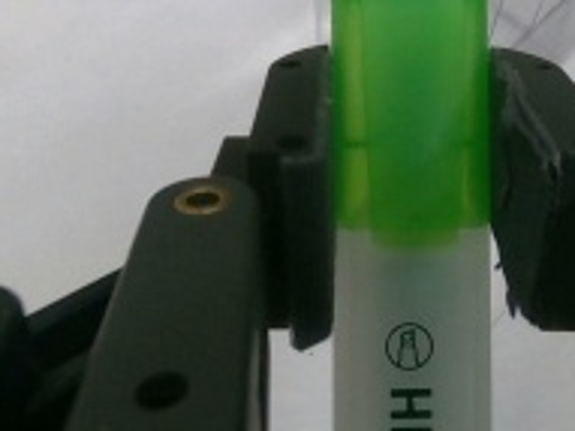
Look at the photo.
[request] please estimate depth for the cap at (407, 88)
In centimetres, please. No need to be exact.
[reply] 9 cm
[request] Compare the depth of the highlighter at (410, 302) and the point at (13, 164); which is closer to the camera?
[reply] the highlighter at (410, 302)
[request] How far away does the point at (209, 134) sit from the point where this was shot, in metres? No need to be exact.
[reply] 0.27 m
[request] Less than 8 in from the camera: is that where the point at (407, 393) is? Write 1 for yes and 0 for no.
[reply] 1
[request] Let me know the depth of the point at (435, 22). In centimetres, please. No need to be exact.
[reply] 9 cm
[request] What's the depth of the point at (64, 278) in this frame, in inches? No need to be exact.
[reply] 10 in
